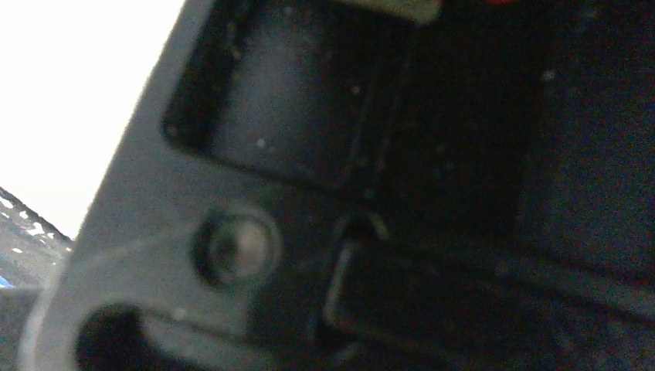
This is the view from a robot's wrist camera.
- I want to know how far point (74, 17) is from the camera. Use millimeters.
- I'd say 112mm.
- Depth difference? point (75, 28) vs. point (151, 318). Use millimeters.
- 91mm farther.
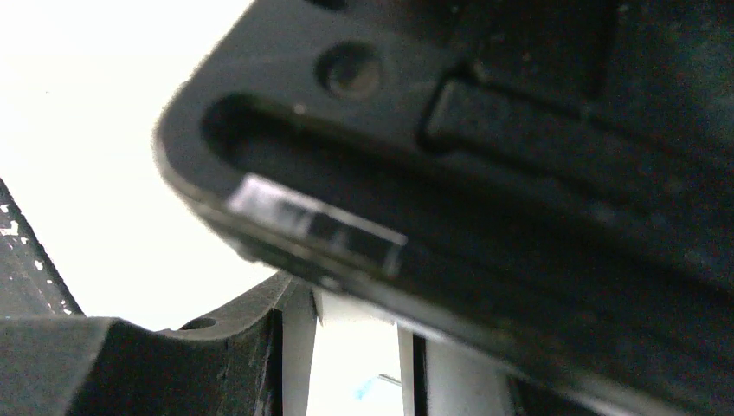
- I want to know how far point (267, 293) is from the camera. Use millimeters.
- I'd say 94mm.
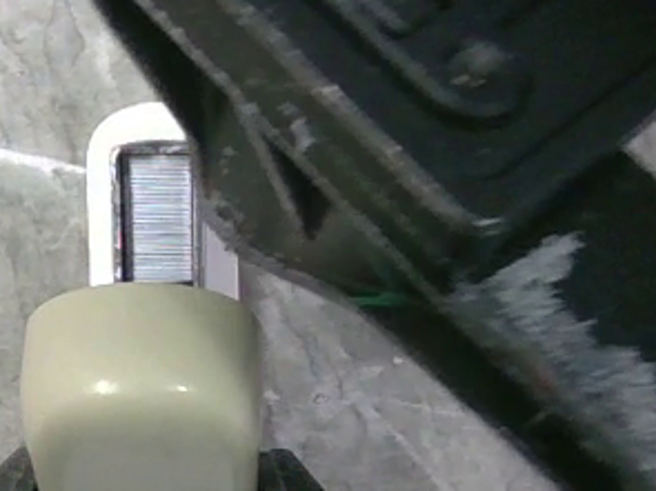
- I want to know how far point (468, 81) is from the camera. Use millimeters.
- I'd say 76mm.
